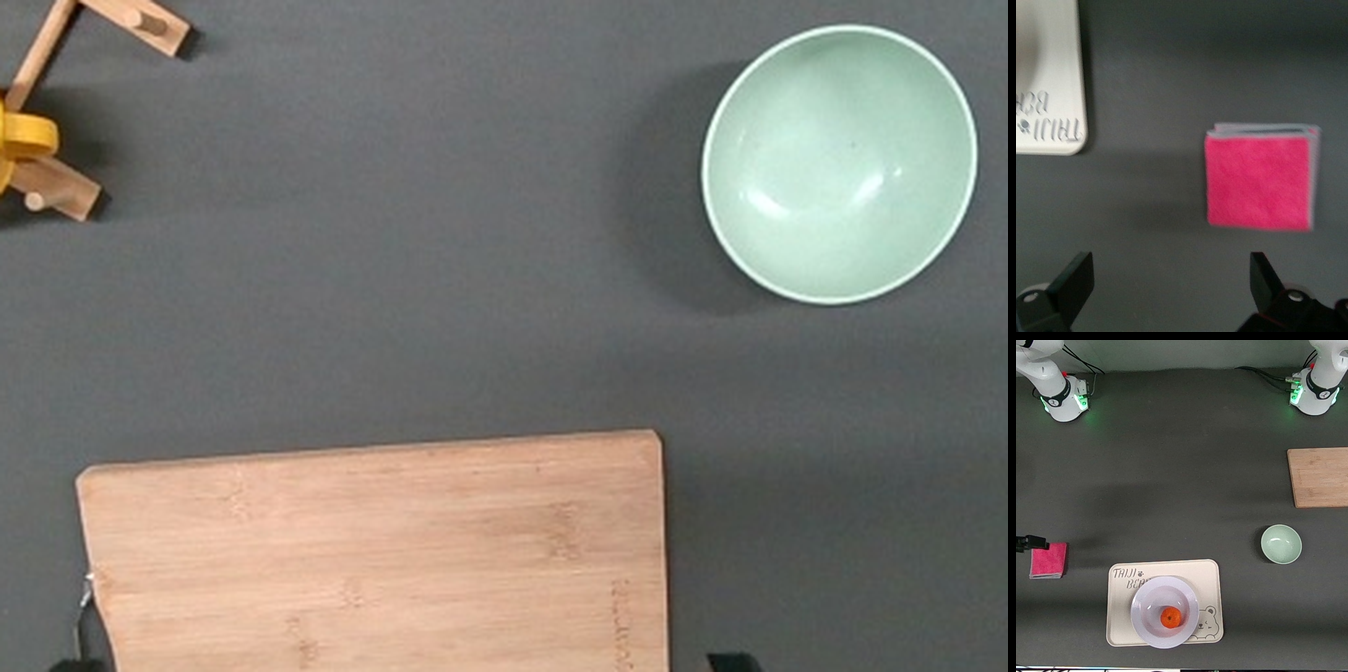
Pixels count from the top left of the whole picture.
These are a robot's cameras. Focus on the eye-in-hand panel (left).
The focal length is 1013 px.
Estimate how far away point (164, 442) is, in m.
0.577
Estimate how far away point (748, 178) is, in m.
0.528
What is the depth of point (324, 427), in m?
0.575
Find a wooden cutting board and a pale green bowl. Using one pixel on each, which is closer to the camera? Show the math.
Wooden cutting board: at (376, 628), depth: about 58.6 cm
Pale green bowl: at (840, 163), depth: about 52.9 cm
Compare the depths: 52.9 < 58.6
Closer to the camera: pale green bowl
